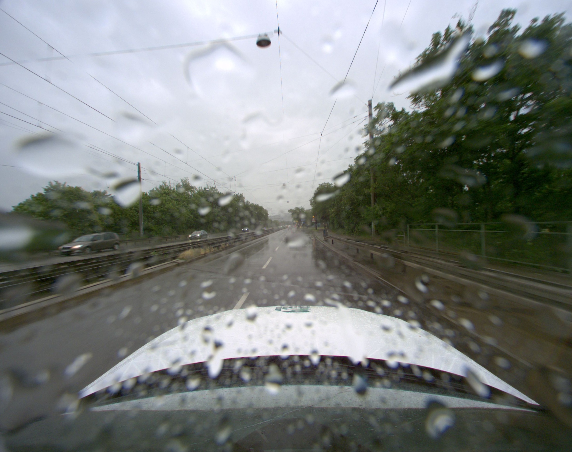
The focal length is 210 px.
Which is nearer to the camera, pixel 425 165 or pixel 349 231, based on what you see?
pixel 425 165

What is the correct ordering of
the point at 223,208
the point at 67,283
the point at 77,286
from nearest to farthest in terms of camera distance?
the point at 77,286 < the point at 67,283 < the point at 223,208

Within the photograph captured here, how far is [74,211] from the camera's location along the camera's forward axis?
2551 centimetres

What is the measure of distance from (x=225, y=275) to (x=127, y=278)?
8.81 feet

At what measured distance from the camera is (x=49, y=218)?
79.9 feet

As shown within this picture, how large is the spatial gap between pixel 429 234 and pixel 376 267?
25.3 feet

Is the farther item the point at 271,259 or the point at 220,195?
the point at 220,195

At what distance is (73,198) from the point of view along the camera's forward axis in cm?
2790

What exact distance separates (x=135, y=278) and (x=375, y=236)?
53.4ft

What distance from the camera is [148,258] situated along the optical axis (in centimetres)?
1053

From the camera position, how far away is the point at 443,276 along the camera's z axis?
415 centimetres

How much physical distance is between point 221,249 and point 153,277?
7.32 m

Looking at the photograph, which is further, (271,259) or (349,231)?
(349,231)

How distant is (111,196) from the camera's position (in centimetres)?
3678

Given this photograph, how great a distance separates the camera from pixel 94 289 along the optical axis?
5004mm

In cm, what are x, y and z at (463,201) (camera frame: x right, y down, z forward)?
(921, -120, 1134)

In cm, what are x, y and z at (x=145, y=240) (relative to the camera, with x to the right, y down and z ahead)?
(-2251, 249, 3333)

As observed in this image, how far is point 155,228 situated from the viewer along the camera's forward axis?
36.4 m

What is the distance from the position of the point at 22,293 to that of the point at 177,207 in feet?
144

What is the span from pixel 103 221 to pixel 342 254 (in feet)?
106

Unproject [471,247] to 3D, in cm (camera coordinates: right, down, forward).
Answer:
(836, 104, 985)

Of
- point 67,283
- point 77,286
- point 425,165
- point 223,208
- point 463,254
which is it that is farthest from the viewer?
point 223,208

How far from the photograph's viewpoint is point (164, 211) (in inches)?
1594
